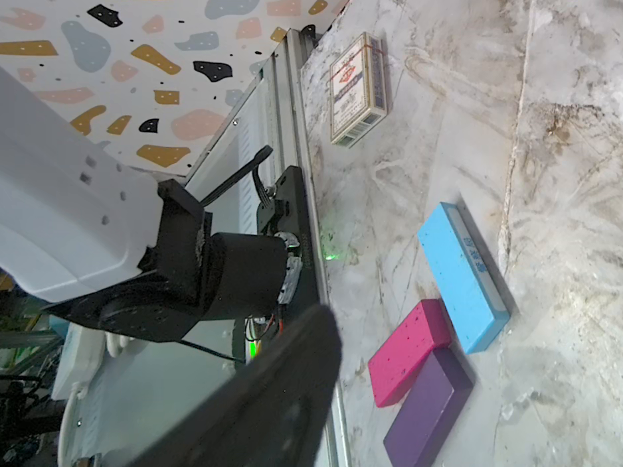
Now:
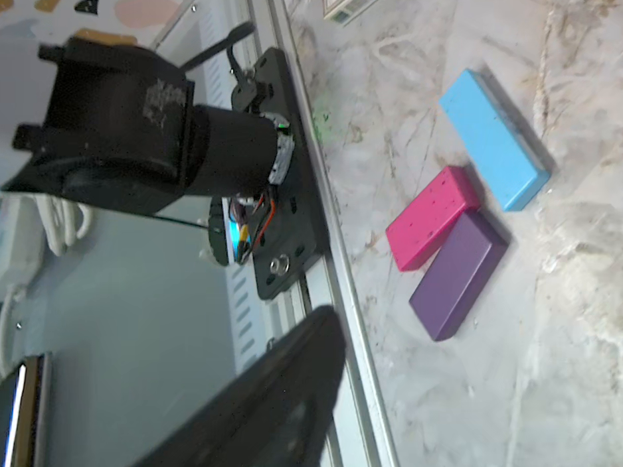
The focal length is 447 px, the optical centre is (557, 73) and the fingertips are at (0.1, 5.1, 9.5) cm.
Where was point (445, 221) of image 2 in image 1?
[416, 360]
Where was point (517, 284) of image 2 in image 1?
[479, 429]
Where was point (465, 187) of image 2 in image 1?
[437, 323]
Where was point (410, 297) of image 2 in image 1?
[385, 437]
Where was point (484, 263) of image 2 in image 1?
[449, 406]
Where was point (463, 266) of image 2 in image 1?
[430, 408]
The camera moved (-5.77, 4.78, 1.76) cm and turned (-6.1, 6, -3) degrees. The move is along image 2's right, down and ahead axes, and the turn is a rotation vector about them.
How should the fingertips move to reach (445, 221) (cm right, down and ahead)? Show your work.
Same point in image 1: (416, 360)
Lens distortion: small
With the camera's turn undone = (416, 360) rotated by (6.1, -6, 3) degrees = (359, 298)
Disparity in x = 359 - 445 = -86 px
Pixels from centre = 359 - 557 = -198 px
Depth = (focal length * move right - pixels from centre * move ahead) / disparity = (447 * (-5.77) - (-198) * 1.76) / (-86) = (-2579.19 - (-348.48)) / (-86) = -2230.71 / (-86) = 25.9 cm
Right of the camera: about -6.5 cm
Down from the camera: about 8.0 cm
Offset = (right, down, depth) - fingertips = (-6.5, 8.0, 25.9) - (0.1, 5.1, 9.5) = (-6.6, 2.9, 16.4) cm
Between the fingers? no
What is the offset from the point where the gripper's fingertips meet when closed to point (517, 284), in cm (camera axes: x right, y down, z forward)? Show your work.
Same point in image 1: (479, 429)
Lens distortion: small
With the camera's turn undone = (479, 429) rotated by (6.1, -6, 3) degrees = (421, 359)
Disparity in x = 421 - 517 = -96 px
Pixels from centre = 421 - 557 = -136 px
Depth = (focal length * move right - pixels from centre * move ahead) / disparity = (447 * (-5.77) - (-136) * 1.76) / (-96) = (-2579.19 - (-239.36)) / (-96) = -2339.83 / (-96) = 24.4 cm
Right of the camera: about -2.2 cm
Down from the camera: about 10.7 cm
Offset = (right, down, depth) - fingertips = (-2.2, 10.7, 24.4) - (0.1, 5.1, 9.5) = (-2.3, 5.6, 14.9) cm
Between the fingers? no
